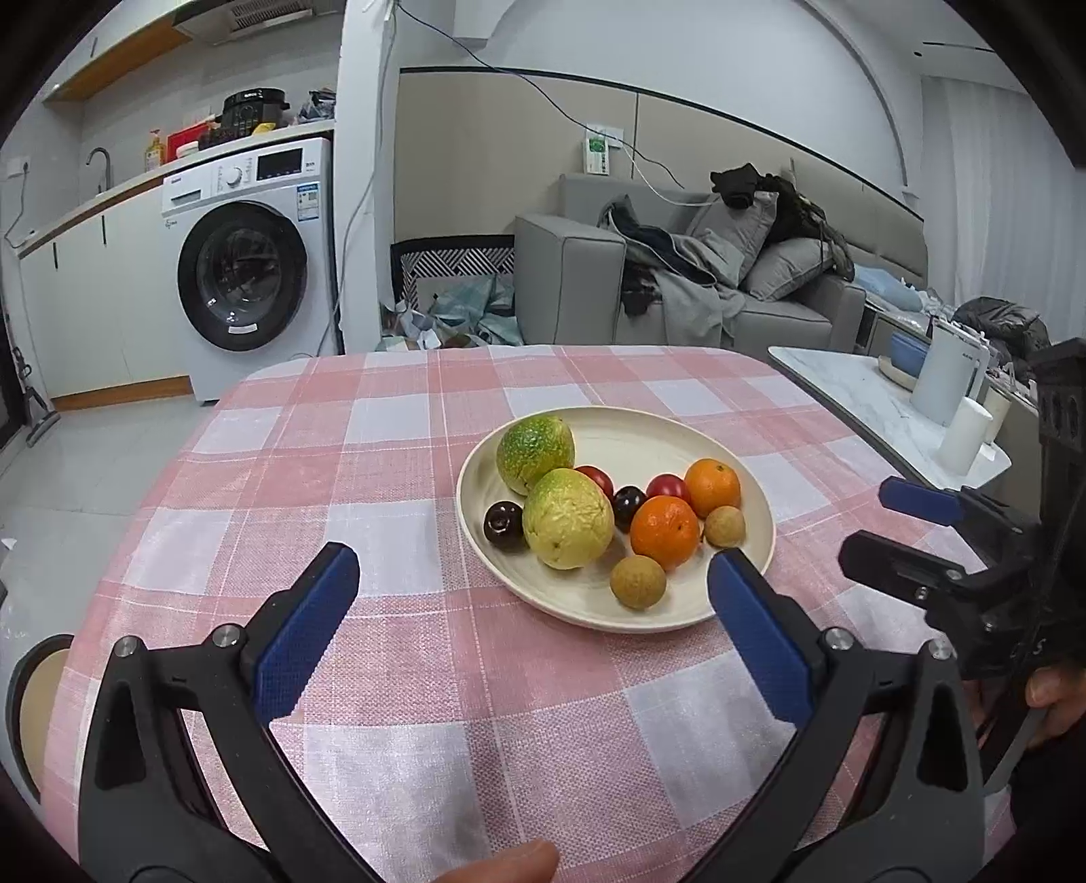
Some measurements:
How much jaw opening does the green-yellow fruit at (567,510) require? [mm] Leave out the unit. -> 45
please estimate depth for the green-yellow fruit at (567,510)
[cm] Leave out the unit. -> 19.6
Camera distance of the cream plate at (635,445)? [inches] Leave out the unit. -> 12.5
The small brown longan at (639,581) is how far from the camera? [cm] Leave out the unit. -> 18.4
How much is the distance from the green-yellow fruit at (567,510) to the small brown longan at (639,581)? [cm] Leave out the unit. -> 4.9
